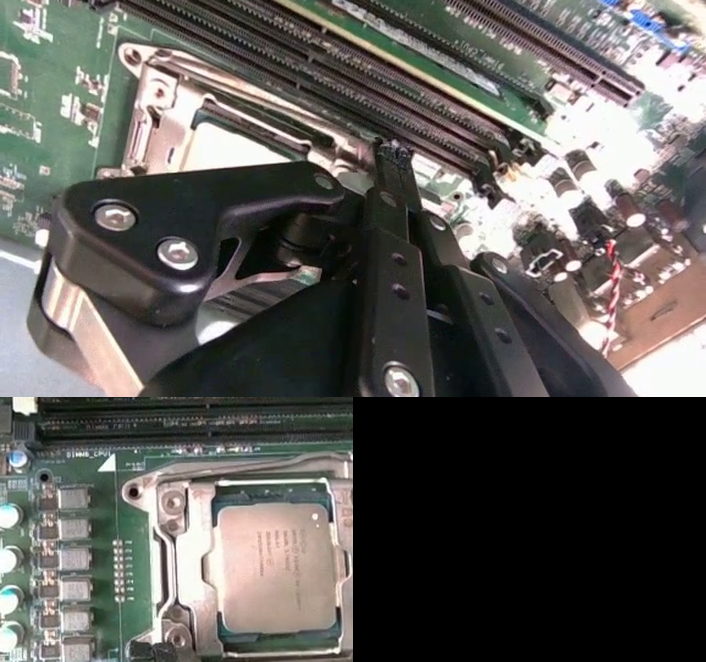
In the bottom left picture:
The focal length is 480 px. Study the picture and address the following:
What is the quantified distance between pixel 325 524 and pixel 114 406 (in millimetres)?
85

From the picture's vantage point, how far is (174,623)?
0.553 ft

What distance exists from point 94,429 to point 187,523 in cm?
4.7

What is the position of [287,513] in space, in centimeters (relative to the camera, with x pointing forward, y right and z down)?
(17.1, 3.8, -0.6)

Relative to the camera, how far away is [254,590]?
0.170 m

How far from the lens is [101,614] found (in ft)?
0.562

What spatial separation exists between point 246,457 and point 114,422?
50 mm

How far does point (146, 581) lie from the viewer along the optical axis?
0.173m

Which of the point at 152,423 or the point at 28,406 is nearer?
the point at 28,406

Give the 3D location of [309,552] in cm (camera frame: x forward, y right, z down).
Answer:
(17.2, 4.5, 0.7)

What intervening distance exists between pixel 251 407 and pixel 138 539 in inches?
2.48

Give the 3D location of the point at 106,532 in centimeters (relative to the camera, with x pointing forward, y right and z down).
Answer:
(17.2, -2.5, 0.1)

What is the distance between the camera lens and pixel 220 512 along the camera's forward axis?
0.169 meters

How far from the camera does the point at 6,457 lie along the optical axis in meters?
0.167

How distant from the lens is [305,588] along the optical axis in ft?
0.564

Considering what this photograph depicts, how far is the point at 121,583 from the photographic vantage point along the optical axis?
17.2cm

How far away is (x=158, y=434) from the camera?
0.567 feet

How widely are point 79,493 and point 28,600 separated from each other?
0.138 ft

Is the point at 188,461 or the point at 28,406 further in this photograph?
the point at 188,461

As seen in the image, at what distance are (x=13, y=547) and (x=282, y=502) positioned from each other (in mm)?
96
